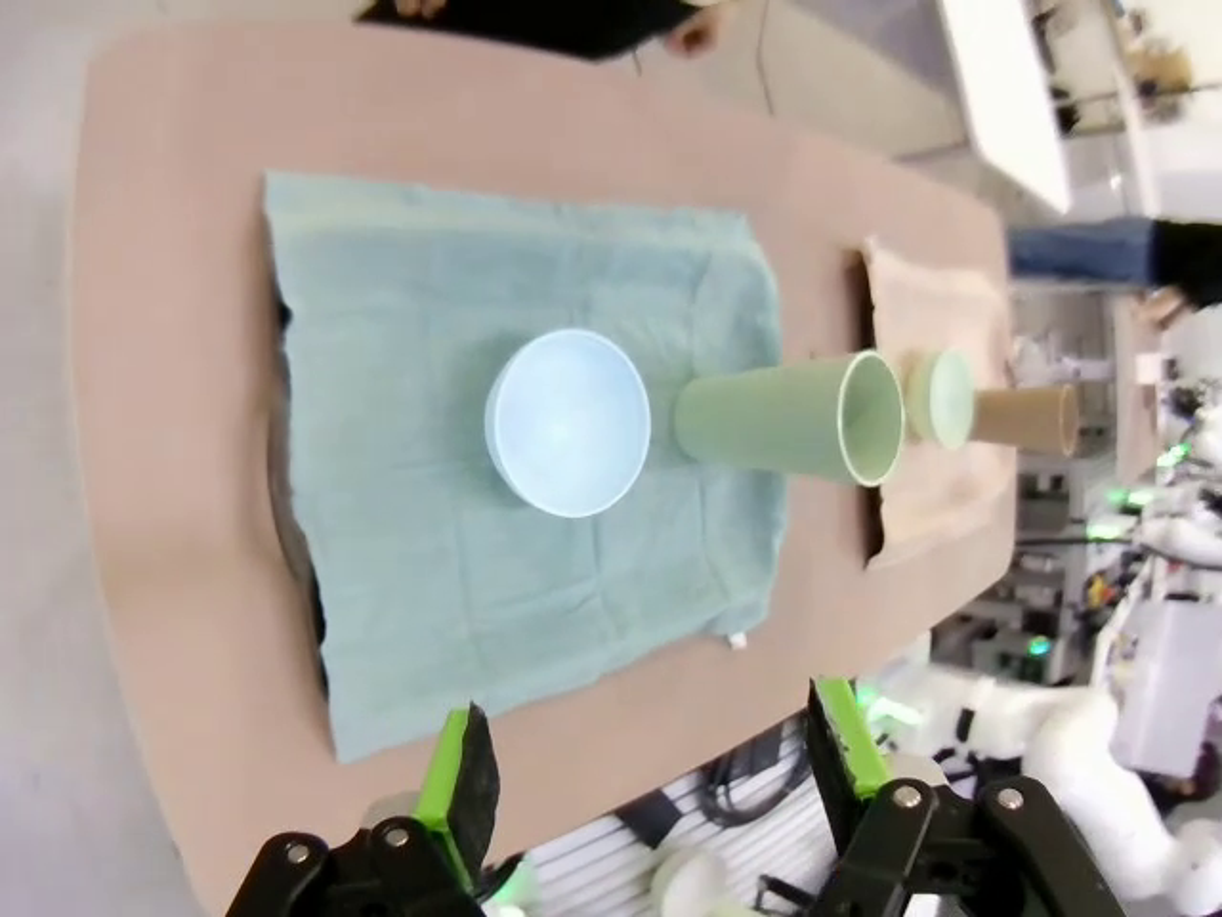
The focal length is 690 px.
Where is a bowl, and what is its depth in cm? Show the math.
Pixel: (566, 415)
Edge pixels: (568, 329), (568, 516)
Size in the image = 516 - 329 = 187 px
Real size ~ 12.0 cm
Depth = focal length * real size / size in the image = 690 * 12.0 / 187 = 44.3 cm
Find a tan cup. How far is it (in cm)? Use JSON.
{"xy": [1028, 419], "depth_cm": 72.7}
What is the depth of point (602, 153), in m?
0.518
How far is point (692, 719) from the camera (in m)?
0.642
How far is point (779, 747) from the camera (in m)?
0.922
